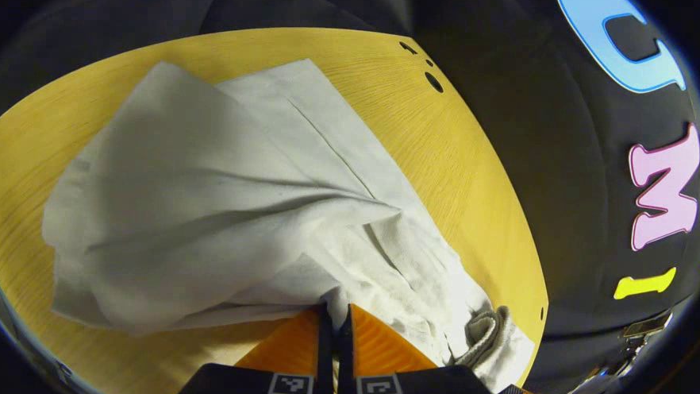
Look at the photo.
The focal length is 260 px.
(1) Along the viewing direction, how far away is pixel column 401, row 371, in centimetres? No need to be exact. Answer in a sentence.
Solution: Measured from the camera, pixel column 401, row 371 is 7 centimetres away.
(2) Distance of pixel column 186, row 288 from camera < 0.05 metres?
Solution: No
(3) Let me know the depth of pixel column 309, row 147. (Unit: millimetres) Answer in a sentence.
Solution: The camera sees pixel column 309, row 147 at a depth of 180 millimetres.
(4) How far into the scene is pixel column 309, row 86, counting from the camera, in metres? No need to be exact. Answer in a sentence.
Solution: Pixel column 309, row 86 has a depth from the camera of 0.20 metres.
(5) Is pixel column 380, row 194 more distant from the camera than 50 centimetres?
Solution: No
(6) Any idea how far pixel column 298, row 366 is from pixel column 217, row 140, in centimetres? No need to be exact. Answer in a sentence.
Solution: Pixel column 298, row 366 and pixel column 217, row 140 are 14 centimetres apart.
